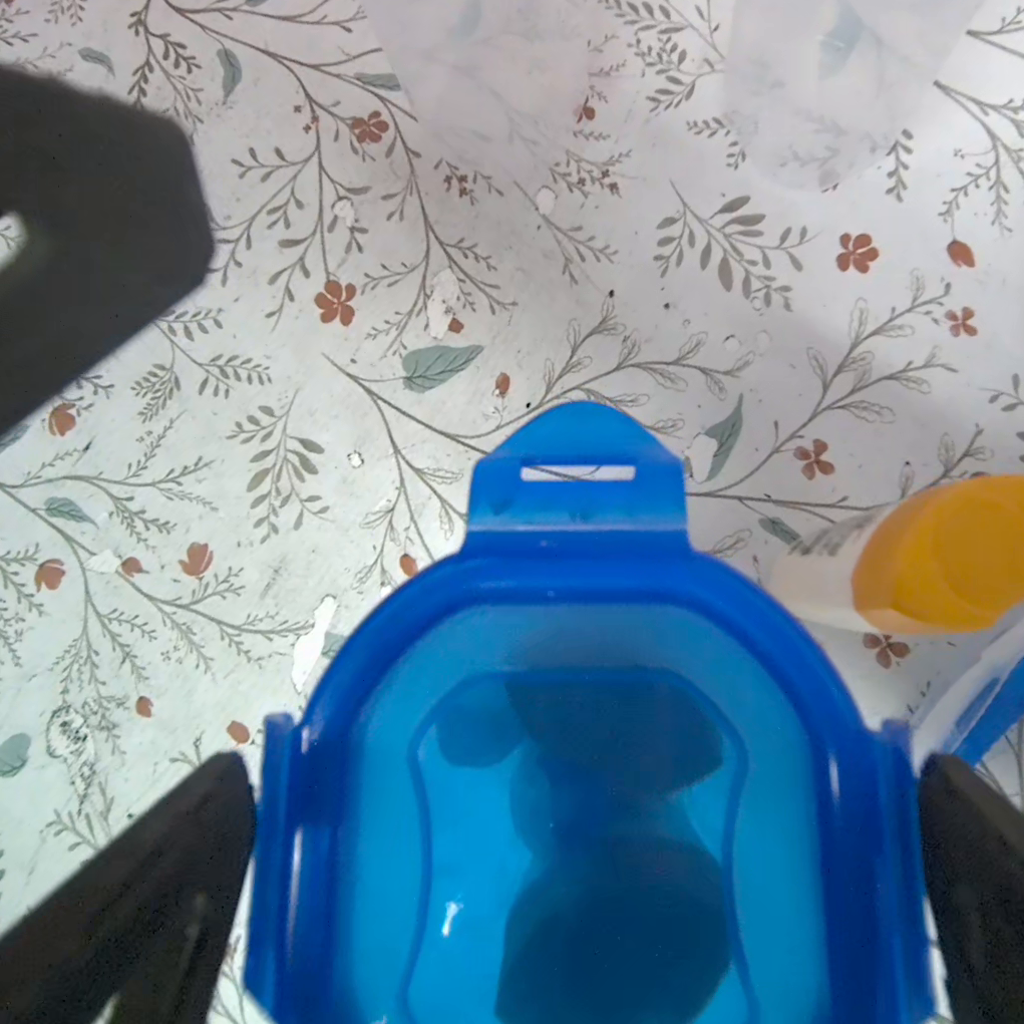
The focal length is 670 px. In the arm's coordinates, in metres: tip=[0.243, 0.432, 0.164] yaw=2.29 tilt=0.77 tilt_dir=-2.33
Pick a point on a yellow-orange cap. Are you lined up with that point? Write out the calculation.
Yellow-orange cap: at (976, 545)
Where the gripper would land if it went straight down: (626, 704)
Gap right in the picture ≈ 0.068 m
Gap up in the picture ≈ 0.036 m
Picture right, in the arm's axes = (cos(yaw), sin(yaw)) = (cos(2.29), sin(2.29)) = (-0.659, 0.752)
Picture up, in the arm's axes = (-sin(yaw), cos(yaw)) = (-0.752, -0.659)
Move = gap right * picture right + gap up * picture up = 0.068 * (-0.659, 0.752) + 0.036 * (-0.752, -0.659) = (-0.072, 0.027) m
New position = tip + move = (0.243, 0.432) + (-0.072, 0.027) = (0.171, 0.459) m
Distance to move = sqrt((-0.072)^2 + 0.027^2) = 0.077 m
Lined up (within 0.02 m)? 0.077 >= 0.02, so no
